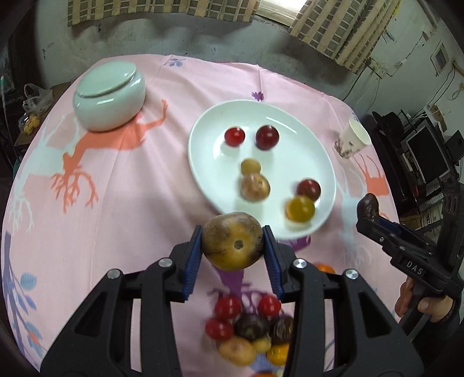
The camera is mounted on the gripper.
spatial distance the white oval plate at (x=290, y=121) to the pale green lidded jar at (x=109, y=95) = 0.33 meters
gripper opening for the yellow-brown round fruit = 0.04 meters
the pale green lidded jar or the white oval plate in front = the pale green lidded jar
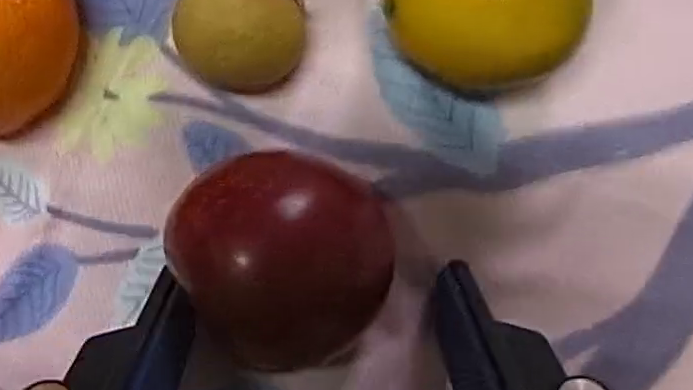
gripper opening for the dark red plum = 0.04 meters
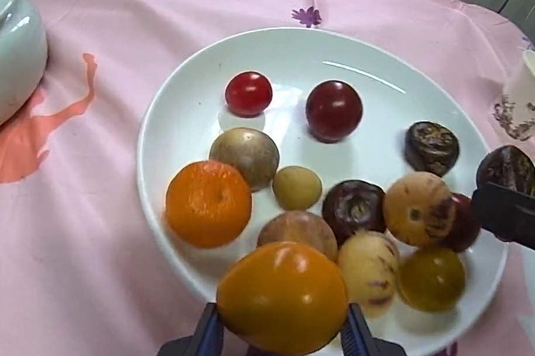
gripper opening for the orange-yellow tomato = 0.04 meters
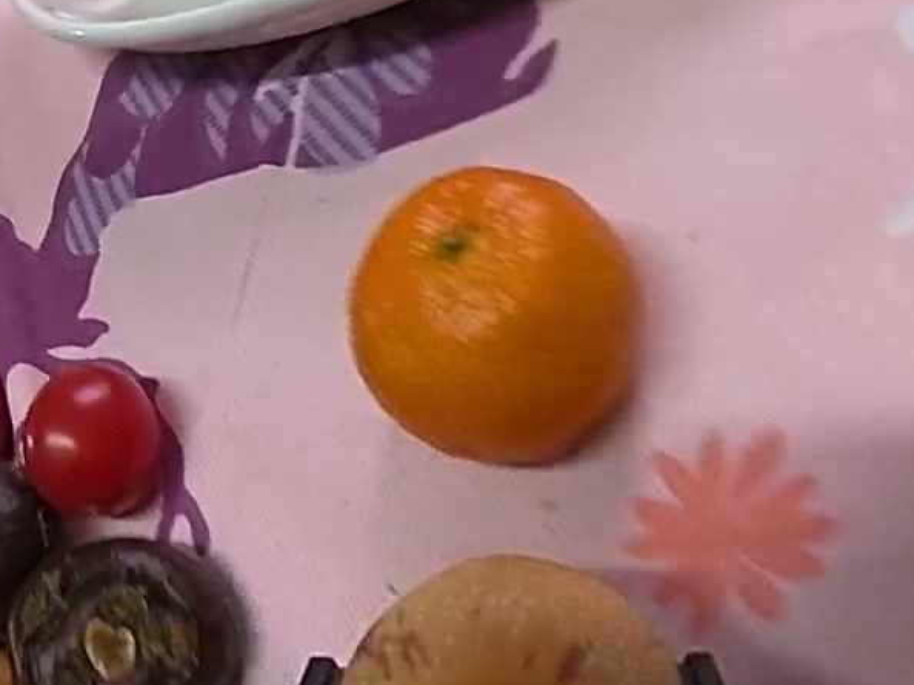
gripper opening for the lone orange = 0.05 meters
